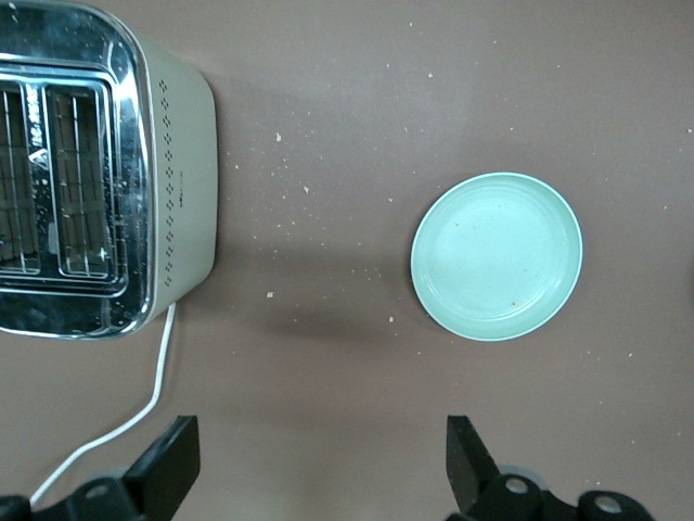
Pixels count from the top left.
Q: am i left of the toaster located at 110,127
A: nope
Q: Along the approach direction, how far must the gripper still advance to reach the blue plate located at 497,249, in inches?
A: 13.4in
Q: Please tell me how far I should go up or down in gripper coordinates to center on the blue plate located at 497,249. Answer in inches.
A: up: 2.0in
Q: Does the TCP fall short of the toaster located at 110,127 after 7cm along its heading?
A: yep
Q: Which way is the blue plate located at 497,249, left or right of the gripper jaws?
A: right
